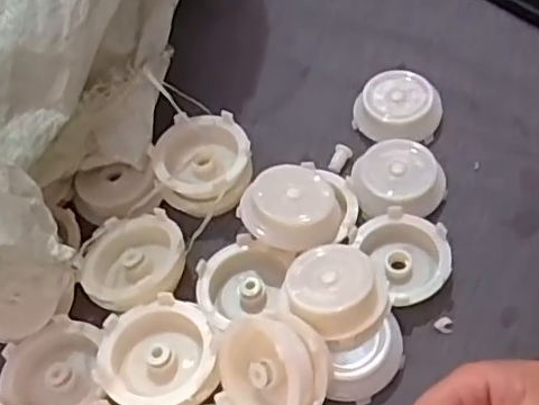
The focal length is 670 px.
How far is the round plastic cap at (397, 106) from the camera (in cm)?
41.6
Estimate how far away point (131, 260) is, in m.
0.339
